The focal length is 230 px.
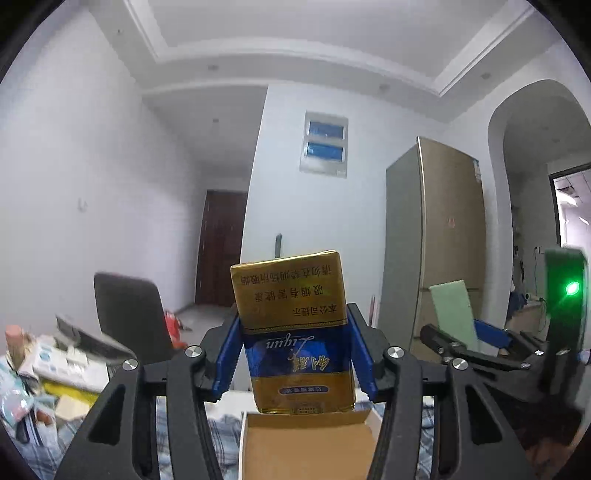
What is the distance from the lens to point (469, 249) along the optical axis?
3.298 ft

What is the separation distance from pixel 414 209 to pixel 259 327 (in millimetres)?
1237

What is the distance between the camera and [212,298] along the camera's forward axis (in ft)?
12.96

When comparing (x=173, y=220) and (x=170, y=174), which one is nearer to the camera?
(x=170, y=174)

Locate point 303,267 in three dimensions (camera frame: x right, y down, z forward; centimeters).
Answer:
(0.4, 0.8, 10.3)

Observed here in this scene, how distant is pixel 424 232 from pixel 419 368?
3.699ft

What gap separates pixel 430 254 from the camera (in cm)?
99.3

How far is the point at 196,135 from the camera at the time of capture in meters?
2.48

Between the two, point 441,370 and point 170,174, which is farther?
point 170,174

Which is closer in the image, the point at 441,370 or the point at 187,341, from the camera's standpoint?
the point at 441,370

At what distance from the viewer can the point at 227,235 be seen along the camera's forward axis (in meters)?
4.04

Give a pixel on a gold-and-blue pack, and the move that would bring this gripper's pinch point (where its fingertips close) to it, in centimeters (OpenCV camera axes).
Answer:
[296,332], offset (0.1, 0.4, -3.0)

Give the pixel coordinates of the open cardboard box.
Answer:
[307, 447]

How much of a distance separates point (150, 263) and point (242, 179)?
2442 millimetres

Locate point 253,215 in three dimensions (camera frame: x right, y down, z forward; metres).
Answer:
(-0.267, -0.219, 1.445)

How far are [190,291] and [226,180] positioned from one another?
2.18 m

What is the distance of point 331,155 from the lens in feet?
4.92

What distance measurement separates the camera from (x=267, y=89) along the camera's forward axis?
61.76 inches

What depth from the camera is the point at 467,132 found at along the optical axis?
4.468ft
